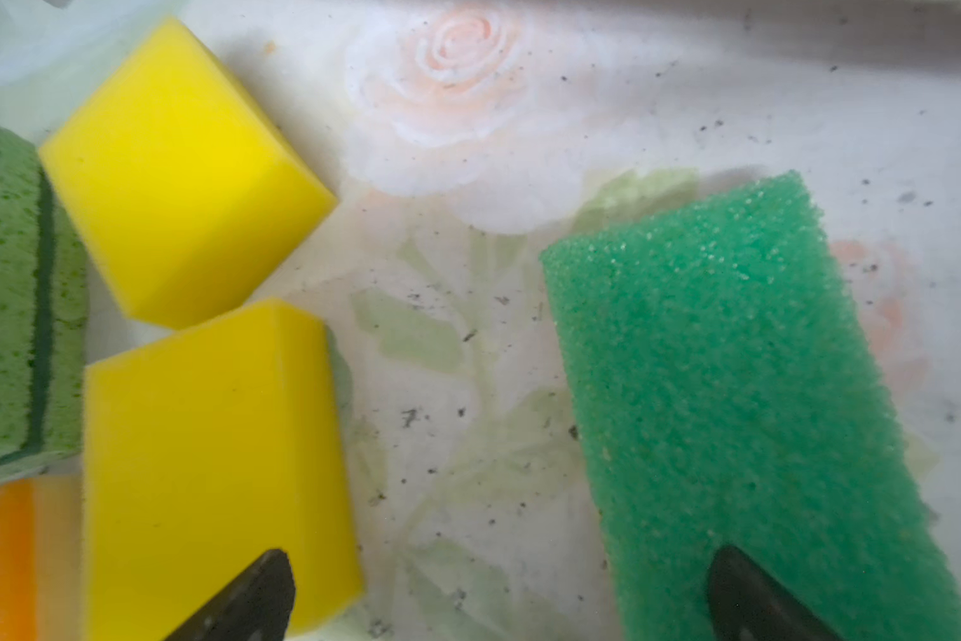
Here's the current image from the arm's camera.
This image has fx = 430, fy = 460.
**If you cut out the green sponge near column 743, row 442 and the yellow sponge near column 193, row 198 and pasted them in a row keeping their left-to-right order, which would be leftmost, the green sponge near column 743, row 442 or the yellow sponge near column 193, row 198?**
The yellow sponge

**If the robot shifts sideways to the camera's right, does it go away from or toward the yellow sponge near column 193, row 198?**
Away from

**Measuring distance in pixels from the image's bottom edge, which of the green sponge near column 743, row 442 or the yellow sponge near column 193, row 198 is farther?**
The yellow sponge

